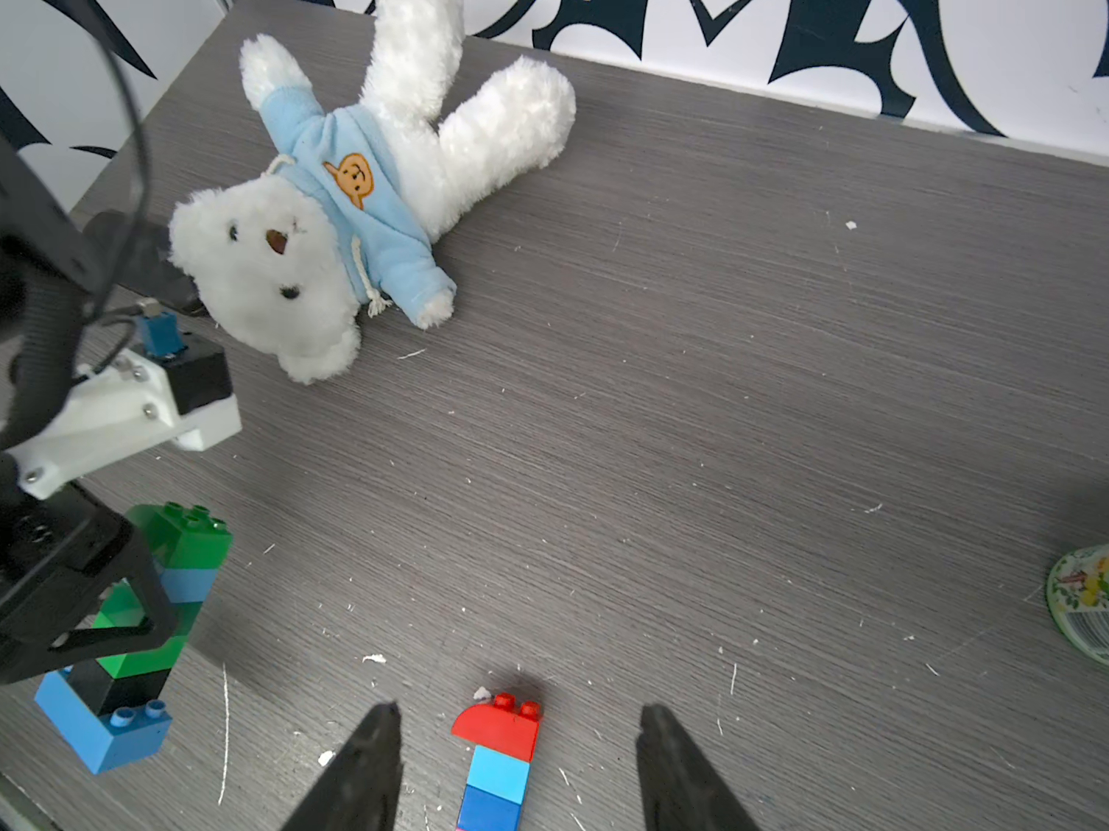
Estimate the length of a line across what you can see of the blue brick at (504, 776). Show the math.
Physical size ≈ 3.1 cm
Endpoints: (471, 764), (525, 784)
Apparent size = sqrt((525 - 471)^2 + (784 - 764)^2) = 58 px
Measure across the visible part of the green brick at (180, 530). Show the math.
Physical size ≈ 3.2 cm
Endpoints: (180, 505), (180, 568)
Apparent size = 568 - 505 = 63 px
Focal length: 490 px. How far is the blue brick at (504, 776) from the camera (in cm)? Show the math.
Distance from the camera = focal length * physical size / apparent size = 490 * 3.1 / 58 = 26.2 cm
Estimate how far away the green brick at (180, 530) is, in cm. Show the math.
Distance from the camera = focal length * physical size / apparent size = 490 * 3.2 / 63 = 24.9 cm
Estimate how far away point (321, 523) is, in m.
0.366
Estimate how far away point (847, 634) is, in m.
0.294
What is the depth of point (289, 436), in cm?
39.4
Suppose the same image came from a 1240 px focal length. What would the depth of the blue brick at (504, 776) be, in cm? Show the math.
Distance from the camera = focal length * physical size / apparent size = 1240 * 3.1 / 58 = 66.3 cm
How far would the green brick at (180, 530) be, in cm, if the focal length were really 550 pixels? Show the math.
Distance from the camera = focal length * physical size / apparent size = 550 * 3.2 / 63 = 27.9 cm
